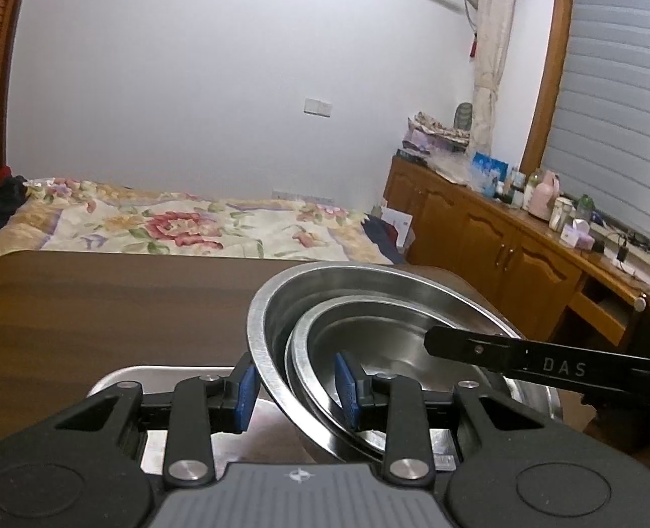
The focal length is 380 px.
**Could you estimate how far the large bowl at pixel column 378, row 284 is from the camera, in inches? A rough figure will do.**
That's 9in.

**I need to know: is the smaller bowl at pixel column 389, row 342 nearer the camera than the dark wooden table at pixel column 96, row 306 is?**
yes

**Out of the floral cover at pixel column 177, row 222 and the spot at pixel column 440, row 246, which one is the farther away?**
The spot at pixel column 440, row 246 is deeper.

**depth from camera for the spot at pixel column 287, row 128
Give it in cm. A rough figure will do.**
It's about 214cm away.

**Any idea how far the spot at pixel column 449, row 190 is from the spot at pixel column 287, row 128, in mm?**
Straight line: 1009mm.

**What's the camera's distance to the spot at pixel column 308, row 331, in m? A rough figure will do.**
The spot at pixel column 308, row 331 sits about 0.18m away.

